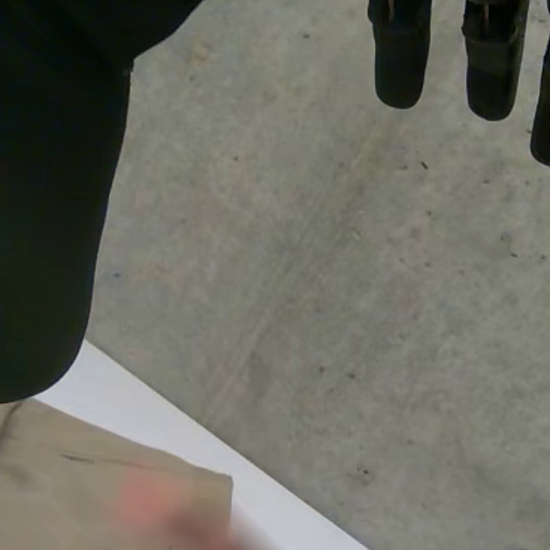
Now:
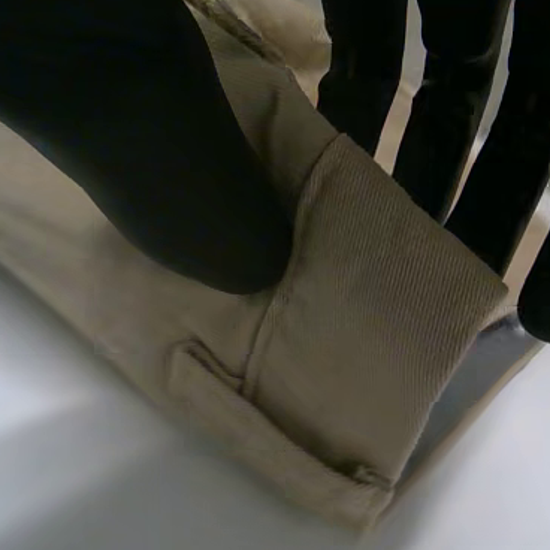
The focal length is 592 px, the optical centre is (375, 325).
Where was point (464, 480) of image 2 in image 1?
out of view
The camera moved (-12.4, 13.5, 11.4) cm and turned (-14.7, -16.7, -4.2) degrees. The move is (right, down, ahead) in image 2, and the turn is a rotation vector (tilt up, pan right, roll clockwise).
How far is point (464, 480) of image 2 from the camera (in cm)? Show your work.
Same point in image 1: out of view, so can't triangulate
Depth: about 20.7 cm
